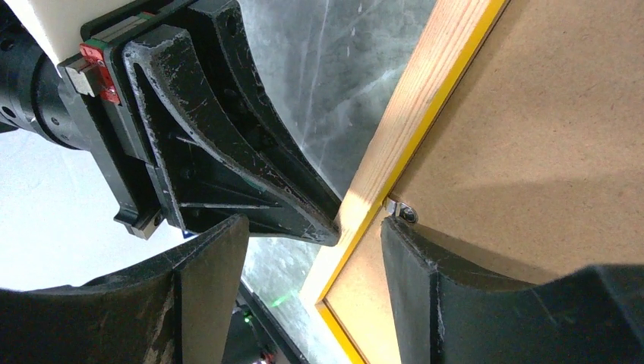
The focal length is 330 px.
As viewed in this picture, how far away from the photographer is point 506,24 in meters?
0.092

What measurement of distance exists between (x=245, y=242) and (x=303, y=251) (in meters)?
0.119

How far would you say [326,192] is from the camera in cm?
17.1

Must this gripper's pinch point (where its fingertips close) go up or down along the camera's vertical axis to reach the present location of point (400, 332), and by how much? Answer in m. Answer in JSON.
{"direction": "down", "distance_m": 0.034}

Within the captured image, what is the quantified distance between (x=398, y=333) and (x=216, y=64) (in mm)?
126

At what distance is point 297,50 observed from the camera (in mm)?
188

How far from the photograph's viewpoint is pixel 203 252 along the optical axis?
3.82 inches

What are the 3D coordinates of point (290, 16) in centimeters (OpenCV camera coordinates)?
(-2.1, -9.2, 18.3)

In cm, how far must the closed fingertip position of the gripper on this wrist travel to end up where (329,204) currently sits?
2.4

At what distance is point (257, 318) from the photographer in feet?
1.255

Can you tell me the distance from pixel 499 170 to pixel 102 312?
109 millimetres

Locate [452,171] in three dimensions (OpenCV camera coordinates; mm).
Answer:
(45, -3, 120)

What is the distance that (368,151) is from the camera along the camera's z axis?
0.137 m

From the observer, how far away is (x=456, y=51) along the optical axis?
96mm

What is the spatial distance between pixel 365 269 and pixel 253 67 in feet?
0.388

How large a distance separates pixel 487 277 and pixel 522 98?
0.053m

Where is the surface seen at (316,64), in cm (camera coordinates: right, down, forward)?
(-0.6, -6.3, 17.8)

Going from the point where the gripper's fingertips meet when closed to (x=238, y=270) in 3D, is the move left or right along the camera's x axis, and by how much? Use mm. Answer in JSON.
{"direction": "left", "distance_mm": 30}

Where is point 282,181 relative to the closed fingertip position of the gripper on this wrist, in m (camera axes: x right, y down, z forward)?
(-0.015, -0.018, 0.003)

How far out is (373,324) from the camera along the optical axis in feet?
0.626

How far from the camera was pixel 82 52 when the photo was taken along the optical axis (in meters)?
0.102

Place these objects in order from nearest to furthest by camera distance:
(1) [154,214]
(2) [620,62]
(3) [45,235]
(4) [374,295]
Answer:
1. (2) [620,62]
2. (1) [154,214]
3. (4) [374,295]
4. (3) [45,235]

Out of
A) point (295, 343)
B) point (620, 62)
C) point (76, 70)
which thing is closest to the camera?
point (620, 62)

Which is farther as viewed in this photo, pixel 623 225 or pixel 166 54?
pixel 166 54

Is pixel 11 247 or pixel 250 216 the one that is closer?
pixel 250 216

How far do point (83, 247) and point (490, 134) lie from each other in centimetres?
61.1

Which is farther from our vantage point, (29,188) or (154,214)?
(29,188)
